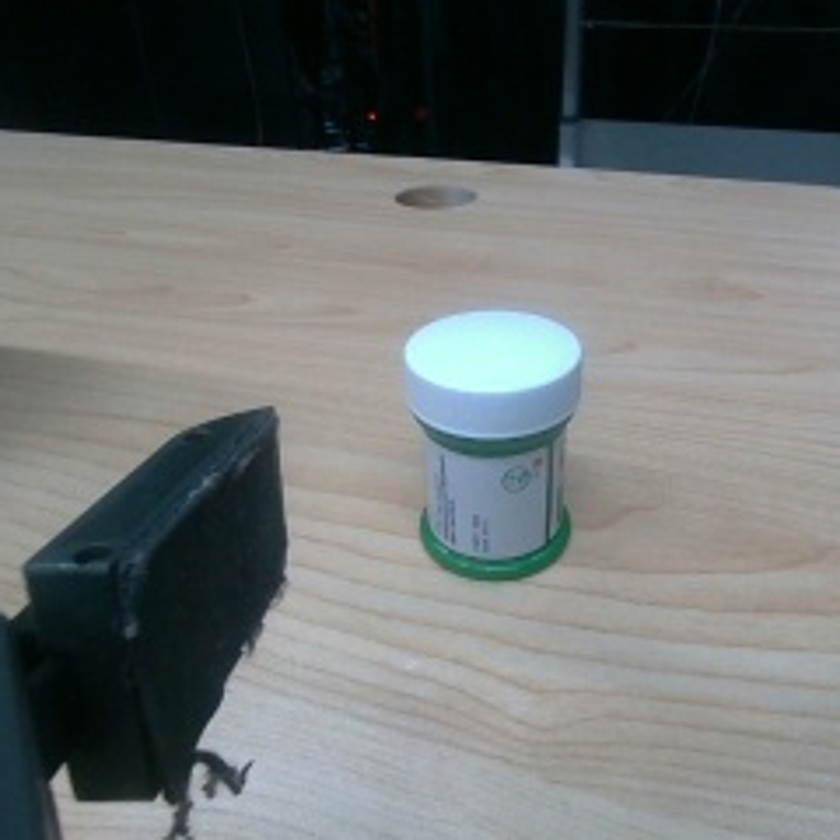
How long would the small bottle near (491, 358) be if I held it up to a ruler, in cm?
6.3 cm.
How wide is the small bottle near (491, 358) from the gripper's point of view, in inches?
1.3 in.
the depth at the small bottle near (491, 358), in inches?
6.4 in.
